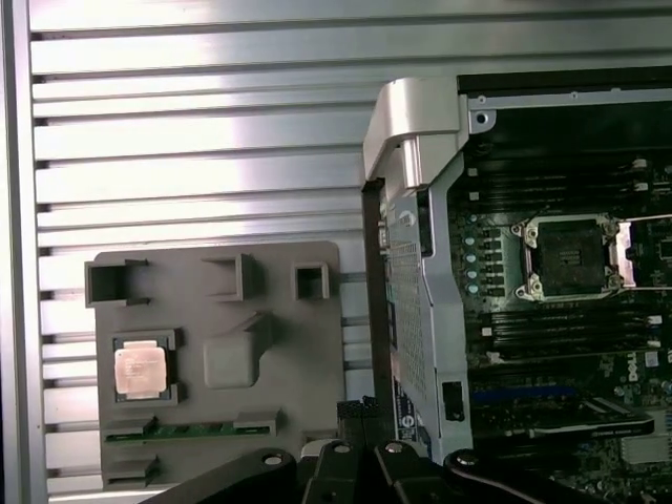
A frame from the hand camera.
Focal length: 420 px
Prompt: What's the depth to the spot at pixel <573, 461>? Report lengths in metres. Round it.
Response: 0.36 m.

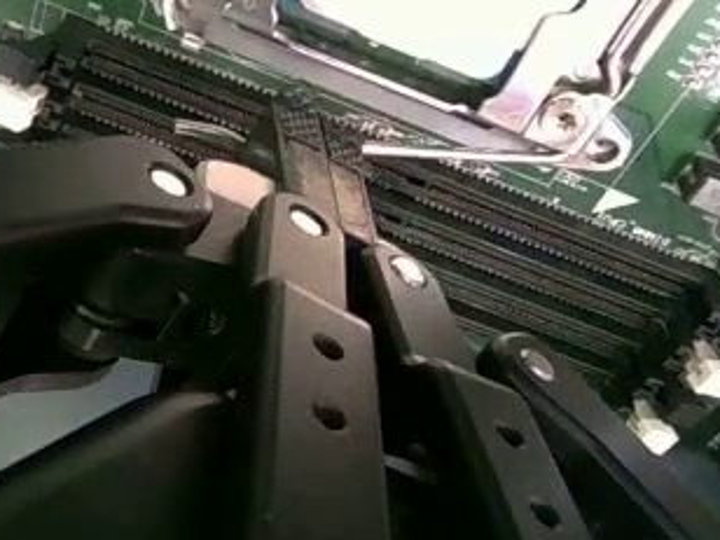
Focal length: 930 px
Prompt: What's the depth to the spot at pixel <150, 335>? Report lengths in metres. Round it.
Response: 0.11 m.

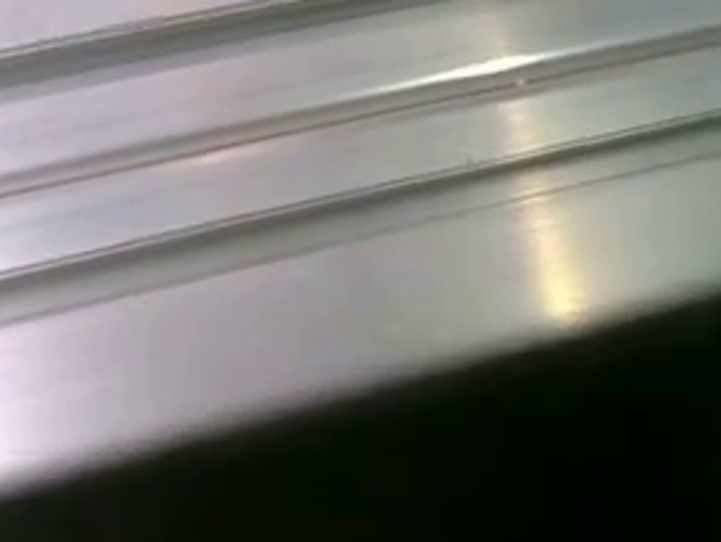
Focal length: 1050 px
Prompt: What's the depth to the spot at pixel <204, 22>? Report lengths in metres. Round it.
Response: 0.20 m.

